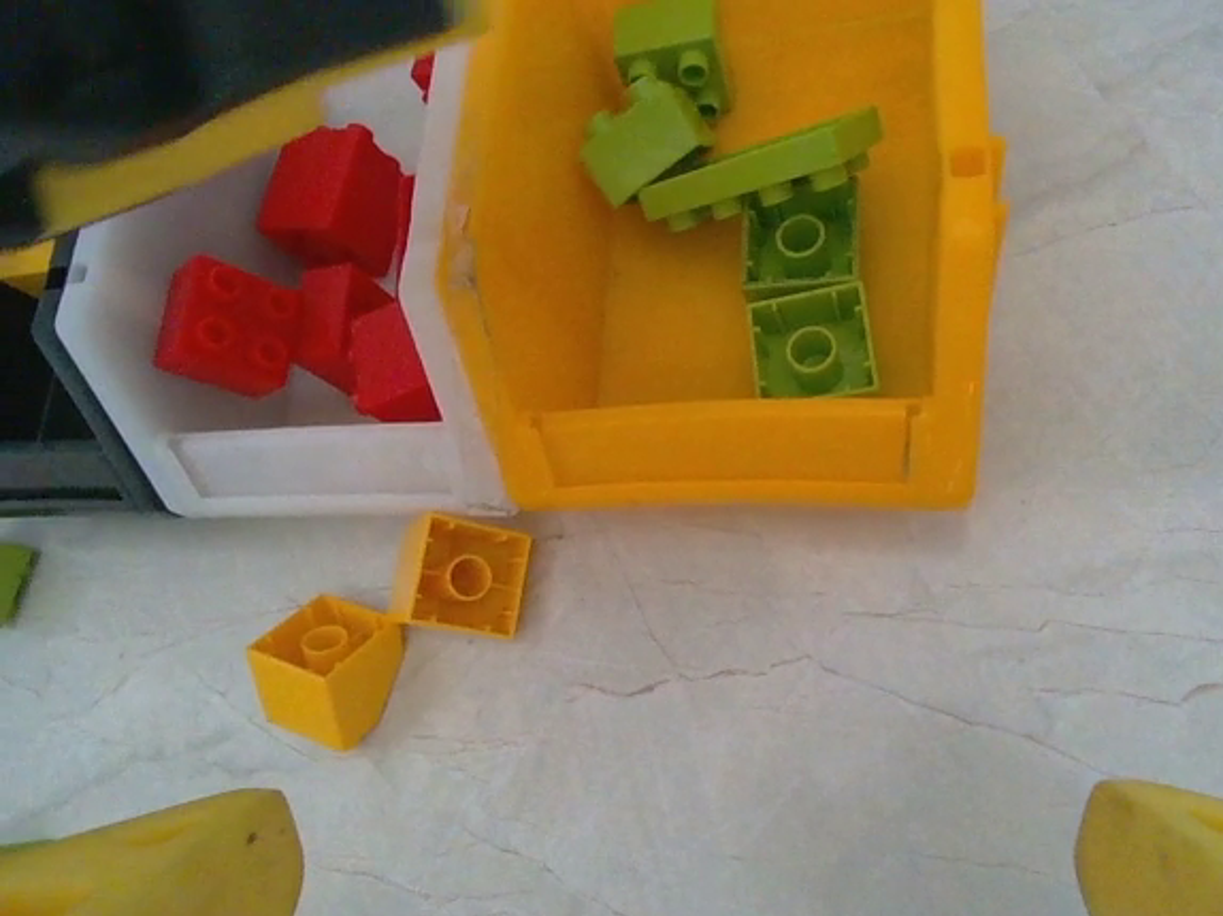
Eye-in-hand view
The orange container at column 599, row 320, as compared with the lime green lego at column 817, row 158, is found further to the left in the image.
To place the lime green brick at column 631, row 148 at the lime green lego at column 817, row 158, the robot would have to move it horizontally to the right in the image.
